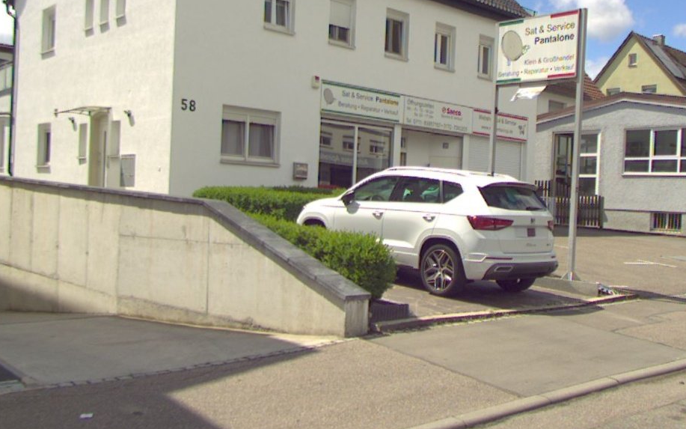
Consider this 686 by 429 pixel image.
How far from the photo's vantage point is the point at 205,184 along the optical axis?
17.4m

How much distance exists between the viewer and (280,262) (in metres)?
8.26

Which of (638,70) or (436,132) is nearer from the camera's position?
(436,132)

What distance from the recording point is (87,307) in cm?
1226

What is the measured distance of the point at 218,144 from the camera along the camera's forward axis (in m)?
17.6

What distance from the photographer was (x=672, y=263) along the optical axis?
51.1 ft

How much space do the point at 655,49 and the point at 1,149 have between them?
39823mm

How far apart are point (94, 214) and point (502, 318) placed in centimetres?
702

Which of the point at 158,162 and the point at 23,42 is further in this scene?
the point at 23,42

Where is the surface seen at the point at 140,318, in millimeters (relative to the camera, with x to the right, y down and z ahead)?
(-2865, 1409, 10468)

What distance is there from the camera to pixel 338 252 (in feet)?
26.4

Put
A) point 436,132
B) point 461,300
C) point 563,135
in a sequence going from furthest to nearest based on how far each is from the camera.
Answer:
1. point 563,135
2. point 436,132
3. point 461,300

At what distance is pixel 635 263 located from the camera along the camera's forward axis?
14.8m

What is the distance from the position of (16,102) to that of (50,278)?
44.2ft

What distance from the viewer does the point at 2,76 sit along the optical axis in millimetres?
27274

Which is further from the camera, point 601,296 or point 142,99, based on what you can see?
point 142,99

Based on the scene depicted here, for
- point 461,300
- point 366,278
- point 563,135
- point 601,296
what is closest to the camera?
point 366,278

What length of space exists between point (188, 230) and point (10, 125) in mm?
18039

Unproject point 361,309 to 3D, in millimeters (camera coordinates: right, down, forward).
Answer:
(180, 917, 7453)

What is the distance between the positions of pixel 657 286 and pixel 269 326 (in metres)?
6.91

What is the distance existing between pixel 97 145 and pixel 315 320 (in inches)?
563

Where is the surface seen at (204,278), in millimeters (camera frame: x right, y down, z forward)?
(-1780, 791, 9507)

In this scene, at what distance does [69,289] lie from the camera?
42.2ft
